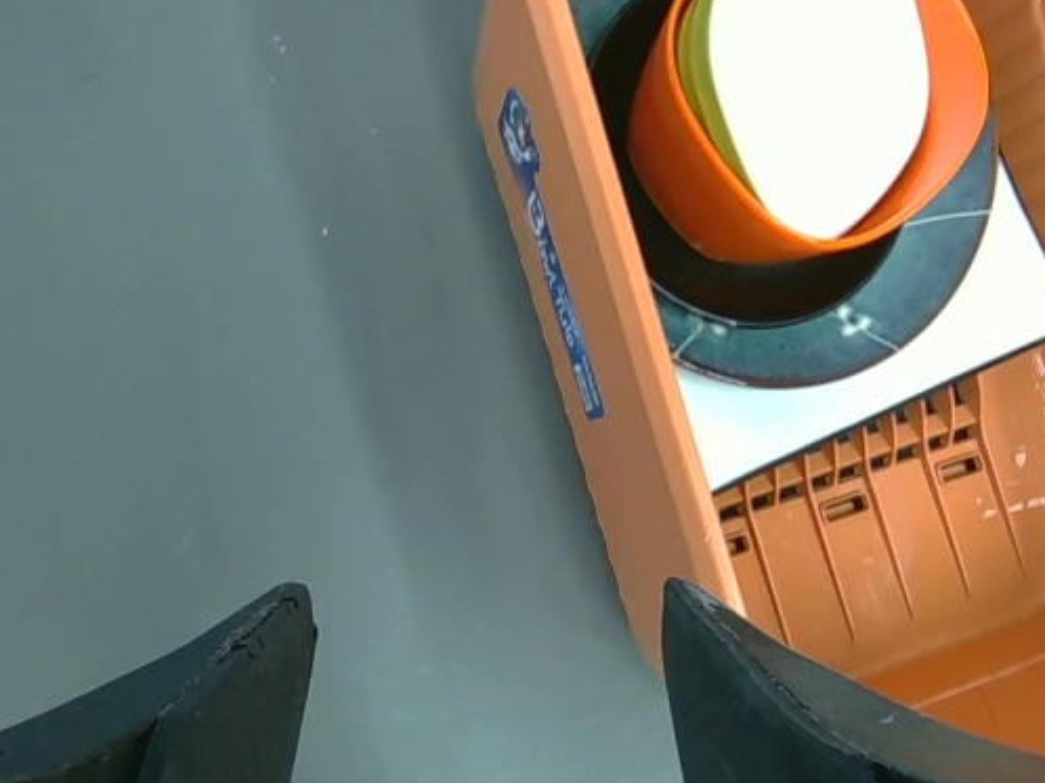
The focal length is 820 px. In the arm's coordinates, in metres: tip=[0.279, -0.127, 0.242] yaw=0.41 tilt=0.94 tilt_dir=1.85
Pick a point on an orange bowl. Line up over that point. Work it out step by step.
Orange bowl: at (708, 204)
Going straight down, the gripper lands at: (402, 565)
Error right in the image ≈ 0.101 m
Error up in the image ≈ 0.129 m
Image right, in the arm's axes = (cos(yaw), sin(yaw)) = (cos(0.41), sin(0.41)) = (0.917, 0.399)
Image up, in the arm's axes = (-sin(yaw), cos(yaw)) = (-0.399, 0.917)
Move = error right × image right + error up × image up = 0.101 × (0.917, 0.399) + 0.129 × (-0.399, 0.917) = (0.041, 0.159) m
Target = tip + move = (0.279, -0.127) + (0.041, 0.159) = (0.320, 0.032) m
Distance to move = √(0.041² + 0.159²) = 0.164 m
Already lined up (within 0.02 m)? 0.164 ≥ 0.02, so no
